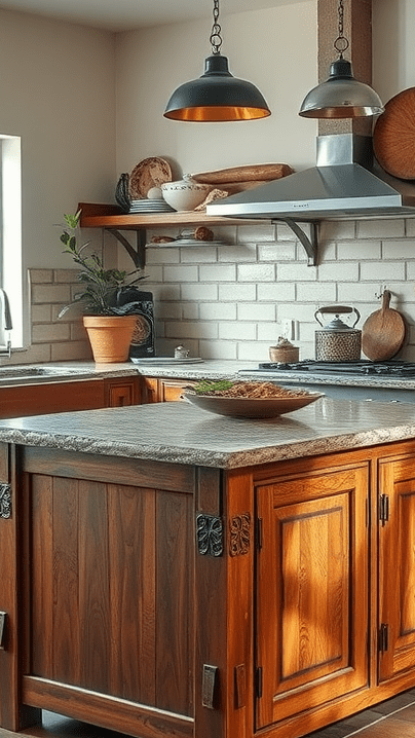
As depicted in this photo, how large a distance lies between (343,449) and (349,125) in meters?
2.59

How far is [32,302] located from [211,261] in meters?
0.95

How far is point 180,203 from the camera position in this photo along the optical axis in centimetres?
608

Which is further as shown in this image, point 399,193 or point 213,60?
point 399,193

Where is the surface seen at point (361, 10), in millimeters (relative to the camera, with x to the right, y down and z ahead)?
(708, -1650, 5564)

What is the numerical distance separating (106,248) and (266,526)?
3834mm

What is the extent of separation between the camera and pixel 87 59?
6505 millimetres

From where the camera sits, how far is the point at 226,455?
2.89 m

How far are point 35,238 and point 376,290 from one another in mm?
1791

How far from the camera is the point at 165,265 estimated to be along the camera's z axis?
6.57 metres

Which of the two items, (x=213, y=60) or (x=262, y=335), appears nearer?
(x=213, y=60)

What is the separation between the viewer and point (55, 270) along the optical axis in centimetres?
638

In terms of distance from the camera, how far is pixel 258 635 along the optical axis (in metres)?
3.07

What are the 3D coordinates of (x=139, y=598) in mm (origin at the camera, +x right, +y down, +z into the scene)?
(-181, 607, 3211)

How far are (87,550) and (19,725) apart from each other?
1.95ft

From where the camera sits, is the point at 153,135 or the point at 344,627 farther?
the point at 153,135

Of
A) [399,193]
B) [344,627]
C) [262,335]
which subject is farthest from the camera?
[262,335]

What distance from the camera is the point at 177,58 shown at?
6.41 metres

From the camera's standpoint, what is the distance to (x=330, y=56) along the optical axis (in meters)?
5.60

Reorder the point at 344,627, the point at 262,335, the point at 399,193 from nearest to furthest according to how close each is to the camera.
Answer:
the point at 344,627 → the point at 399,193 → the point at 262,335

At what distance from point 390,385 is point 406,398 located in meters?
0.08

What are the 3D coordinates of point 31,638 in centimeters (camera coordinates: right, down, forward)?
(-51, 77, 349)

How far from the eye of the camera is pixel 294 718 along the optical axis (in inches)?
126
